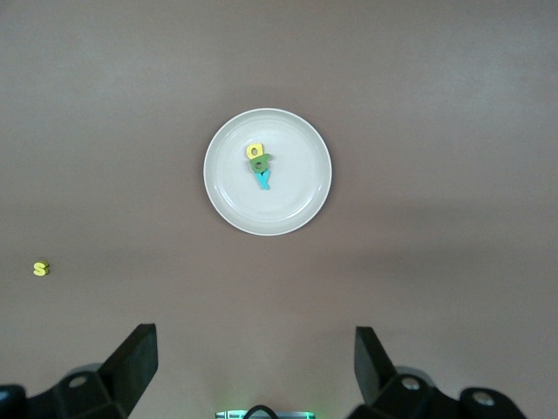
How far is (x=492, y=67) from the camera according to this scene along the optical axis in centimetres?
51.0

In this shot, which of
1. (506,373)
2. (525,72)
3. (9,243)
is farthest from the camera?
(506,373)

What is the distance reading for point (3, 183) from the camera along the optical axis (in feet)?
1.801

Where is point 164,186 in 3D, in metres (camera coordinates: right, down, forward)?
(-0.192, -0.040, 0.552)

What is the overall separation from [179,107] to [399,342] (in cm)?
56.2

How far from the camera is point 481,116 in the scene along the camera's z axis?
52.7 centimetres

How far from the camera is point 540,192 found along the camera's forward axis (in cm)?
55.5

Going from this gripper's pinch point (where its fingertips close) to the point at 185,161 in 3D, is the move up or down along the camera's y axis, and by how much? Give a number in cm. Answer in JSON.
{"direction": "up", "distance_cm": 13.8}

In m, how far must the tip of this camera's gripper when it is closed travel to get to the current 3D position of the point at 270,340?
0.490

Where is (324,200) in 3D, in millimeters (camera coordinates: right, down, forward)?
(69, -17, 534)

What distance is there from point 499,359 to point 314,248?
0.417m

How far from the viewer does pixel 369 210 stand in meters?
0.562

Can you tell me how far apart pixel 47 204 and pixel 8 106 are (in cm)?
16.1

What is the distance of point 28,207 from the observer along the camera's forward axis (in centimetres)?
55.9

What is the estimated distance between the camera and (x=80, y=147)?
536 millimetres

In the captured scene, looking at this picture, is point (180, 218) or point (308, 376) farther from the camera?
point (308, 376)

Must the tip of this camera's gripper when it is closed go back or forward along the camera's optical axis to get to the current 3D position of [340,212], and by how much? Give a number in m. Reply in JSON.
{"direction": "forward", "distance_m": 0.399}

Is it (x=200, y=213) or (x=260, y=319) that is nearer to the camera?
(x=200, y=213)

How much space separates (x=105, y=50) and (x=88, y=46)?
1.03 inches

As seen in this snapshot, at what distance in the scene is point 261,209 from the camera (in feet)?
1.830

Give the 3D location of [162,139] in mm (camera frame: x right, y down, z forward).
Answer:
(-188, -114, 534)

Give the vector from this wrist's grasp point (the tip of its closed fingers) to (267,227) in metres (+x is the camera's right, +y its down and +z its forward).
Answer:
(-0.012, -0.033, 0.392)

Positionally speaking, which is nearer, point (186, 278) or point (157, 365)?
point (157, 365)

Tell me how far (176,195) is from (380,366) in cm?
49.4

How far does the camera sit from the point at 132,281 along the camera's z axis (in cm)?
59.3

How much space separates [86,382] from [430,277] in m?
0.586

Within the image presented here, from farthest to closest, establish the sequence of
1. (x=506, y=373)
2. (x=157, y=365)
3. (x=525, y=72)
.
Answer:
1. (x=506, y=373)
2. (x=525, y=72)
3. (x=157, y=365)
